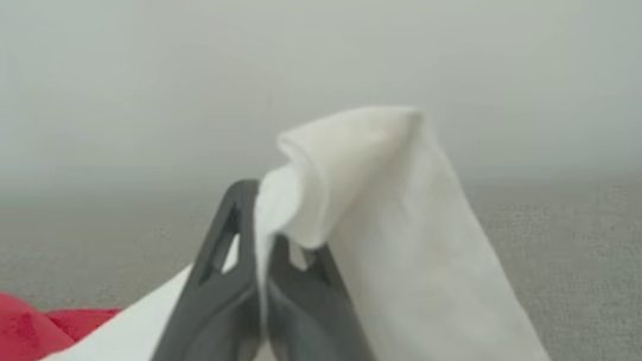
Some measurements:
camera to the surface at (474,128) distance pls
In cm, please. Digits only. 56.5
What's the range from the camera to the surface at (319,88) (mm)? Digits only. 569
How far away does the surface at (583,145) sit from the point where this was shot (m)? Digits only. 0.556
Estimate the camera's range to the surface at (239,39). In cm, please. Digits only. 55.4
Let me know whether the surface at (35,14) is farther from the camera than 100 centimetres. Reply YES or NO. NO
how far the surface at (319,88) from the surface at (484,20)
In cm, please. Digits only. 16.1
